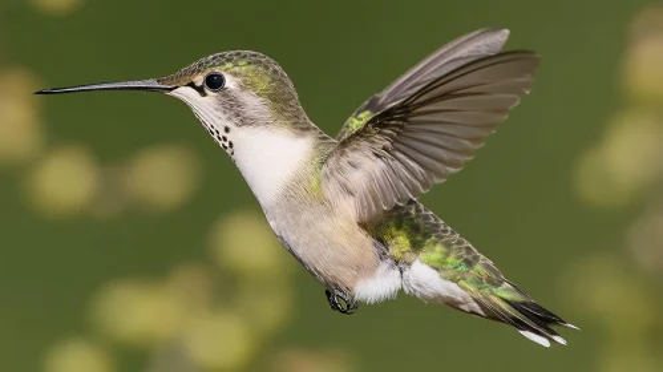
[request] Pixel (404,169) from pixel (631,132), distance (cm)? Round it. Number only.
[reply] 11
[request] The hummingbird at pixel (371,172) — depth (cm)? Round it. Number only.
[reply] 24
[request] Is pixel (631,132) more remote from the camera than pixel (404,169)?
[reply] yes
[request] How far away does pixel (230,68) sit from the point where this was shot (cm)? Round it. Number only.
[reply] 24
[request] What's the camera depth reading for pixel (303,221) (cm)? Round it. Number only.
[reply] 25
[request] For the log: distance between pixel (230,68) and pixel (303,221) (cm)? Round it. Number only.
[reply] 3
